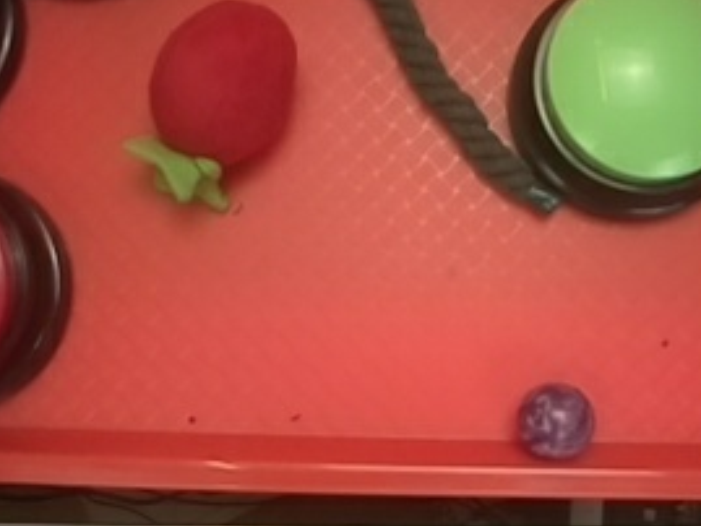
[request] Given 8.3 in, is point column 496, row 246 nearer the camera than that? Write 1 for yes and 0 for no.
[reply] 0
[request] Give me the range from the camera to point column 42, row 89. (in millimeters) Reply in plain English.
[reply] From the viewpoint of this photo, point column 42, row 89 is 324 mm away.
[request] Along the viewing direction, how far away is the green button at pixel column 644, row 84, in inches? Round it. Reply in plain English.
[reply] The green button at pixel column 644, row 84 has a depth from the camera of 11 in.
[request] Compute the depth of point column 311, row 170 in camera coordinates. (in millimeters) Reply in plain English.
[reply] In this image, the depth of point column 311, row 170 is roughly 309 mm.
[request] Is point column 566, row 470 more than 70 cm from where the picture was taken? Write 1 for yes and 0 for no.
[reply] 0
